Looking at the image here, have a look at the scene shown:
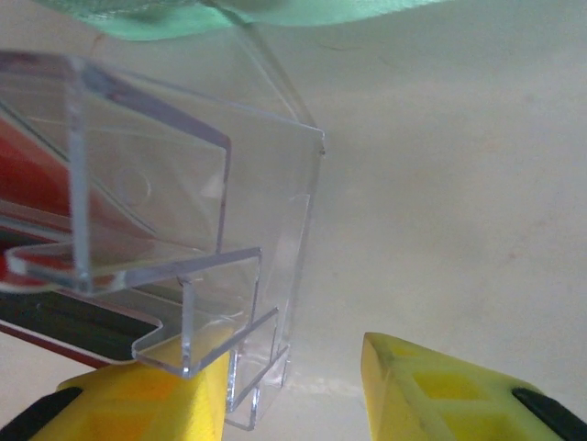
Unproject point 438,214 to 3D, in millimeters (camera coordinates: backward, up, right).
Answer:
(-115, 2, 47)

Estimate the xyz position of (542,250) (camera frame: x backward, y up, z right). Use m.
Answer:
(-0.107, -0.009, 0.075)

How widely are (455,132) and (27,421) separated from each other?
12.1cm

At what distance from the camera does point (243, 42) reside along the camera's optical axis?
125 millimetres

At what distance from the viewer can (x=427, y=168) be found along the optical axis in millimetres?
113

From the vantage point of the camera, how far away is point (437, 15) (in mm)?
105

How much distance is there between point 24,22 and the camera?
15.2 centimetres

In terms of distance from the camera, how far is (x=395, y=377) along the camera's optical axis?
0.224 ft

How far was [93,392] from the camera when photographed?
0.206 feet

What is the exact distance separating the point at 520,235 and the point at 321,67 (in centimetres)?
8.2

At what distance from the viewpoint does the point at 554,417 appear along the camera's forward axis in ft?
0.18

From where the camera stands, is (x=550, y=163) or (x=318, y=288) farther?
(x=318, y=288)

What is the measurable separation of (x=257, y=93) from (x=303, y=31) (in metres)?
0.03

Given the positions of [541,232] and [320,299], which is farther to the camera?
[320,299]

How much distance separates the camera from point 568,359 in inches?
4.34

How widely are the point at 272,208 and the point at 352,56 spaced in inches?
2.21
